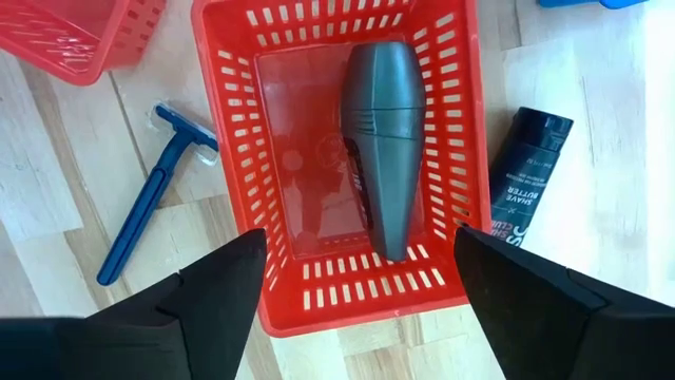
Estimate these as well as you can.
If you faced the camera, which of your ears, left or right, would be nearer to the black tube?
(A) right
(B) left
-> (B) left
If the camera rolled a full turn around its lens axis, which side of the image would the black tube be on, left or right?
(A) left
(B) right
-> (B) right
